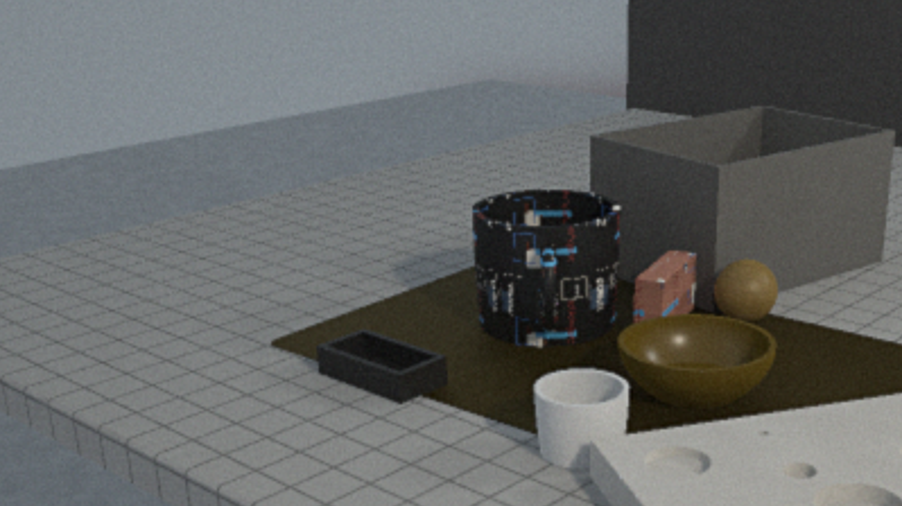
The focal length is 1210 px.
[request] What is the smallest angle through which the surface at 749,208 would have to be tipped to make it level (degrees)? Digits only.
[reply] 90
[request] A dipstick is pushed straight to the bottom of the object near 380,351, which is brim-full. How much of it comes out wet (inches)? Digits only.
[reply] 0.6
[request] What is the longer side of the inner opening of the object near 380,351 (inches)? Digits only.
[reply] 2.6
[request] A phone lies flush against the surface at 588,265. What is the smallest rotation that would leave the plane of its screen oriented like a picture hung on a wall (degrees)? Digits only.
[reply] 1
